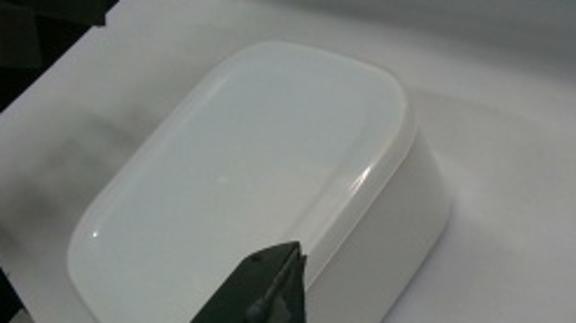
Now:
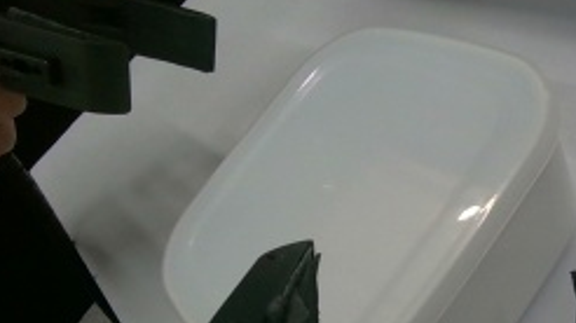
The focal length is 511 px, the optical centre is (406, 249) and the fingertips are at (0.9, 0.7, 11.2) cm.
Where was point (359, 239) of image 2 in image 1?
[245, 224]
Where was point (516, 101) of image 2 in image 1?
[381, 103]
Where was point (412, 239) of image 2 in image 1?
[288, 222]
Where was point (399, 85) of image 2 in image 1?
[289, 90]
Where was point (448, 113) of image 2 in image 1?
[326, 114]
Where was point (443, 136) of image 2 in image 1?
[321, 134]
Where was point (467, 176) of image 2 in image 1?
[338, 167]
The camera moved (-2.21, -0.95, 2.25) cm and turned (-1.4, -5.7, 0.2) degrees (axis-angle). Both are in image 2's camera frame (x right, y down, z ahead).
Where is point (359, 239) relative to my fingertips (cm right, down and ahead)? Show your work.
Same point in image 1: (245, 224)
Lens distortion: small
Corrected for the turn = (245, 224) rotated by (1.4, 5.7, -0.2) degrees = (299, 213)
Disparity in x = 299 - 359 = -60 px
Pixels from centre = 299 - 406 = -107 px
Depth = (focal length × move right - pixels from centre × move ahead) / disparity = (511 × (-2.21) - (-107) × 2.25) / (-60) = (-1129.31 - (-240.75)) / (-60) = -888.56 / (-60) = 14.8 cm
Right of the camera = (x - centre x) × depth / focal length = (359 - 406) × 14.8 / 511 = -1.4 cm
Down from the camera = (y - centre y) × depth / focal length = (239 - 249) × 14.8 / 511 = -0.3 cm
From the fingertips = (right, down, depth) - fingertips = (-1.4, -0.3, 14.8) - (0.9, 0.7, 11.2) = (-2.3, -1.0, 3.6) cm
Between the fingers? no
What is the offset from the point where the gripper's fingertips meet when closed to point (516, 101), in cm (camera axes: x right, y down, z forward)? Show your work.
Same point in image 1: (381, 103)
Lens distortion: small
Corrected for the turn = (381, 103) rotated by (1.4, 5.7, -0.2) degrees = (431, 89)
Disparity in x = 431 - 516 = -85 px
Pixels from centre = 431 - 406 = 25 px
Depth = (focal length × move right - pixels from centre × move ahead) / disparity = (511 × (-2.21) - 25 × 2.25) / (-85) = (-1129.31 - 56.25) / (-85) = -1185.56 / (-85) = 13.9 cm
Right of the camera = (x - centre x) × depth / focal length = (516 - 406) × 13.9 / 511 = 3.0 cm
Down from the camera = (y - centre y) × depth / focal length = (101 - 249) × 13.9 / 511 = -4.0 cm
From the fingertips = (right, down, depth) - fingertips = (3.0, -4.0, 13.9) - (0.9, 0.7, 11.2) = (2.1, -4.7, 2.7) cm
Between the fingers? no
